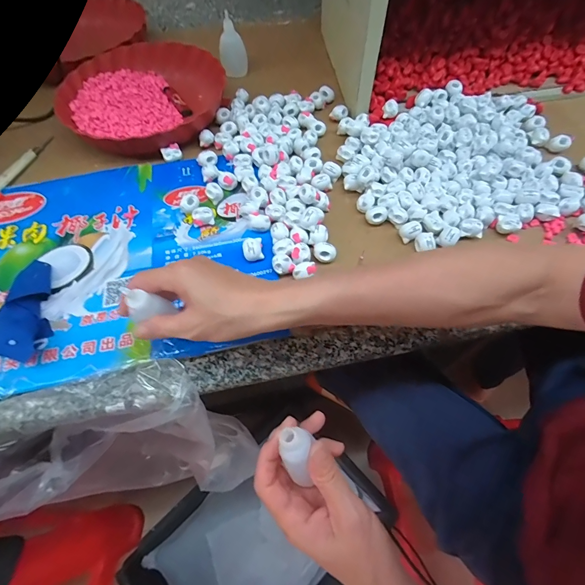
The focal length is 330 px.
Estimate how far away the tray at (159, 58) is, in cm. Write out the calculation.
Edge pixels: (63, 125), (224, 70)
True size ≈ 26.6 cm
Size in pixels = √((224 - 63)² + (125 - 70)²) = 170 px
Distance from the camera = focal length × true size / size in pixels = 330 × 26.6 / 170 = 51.6 cm
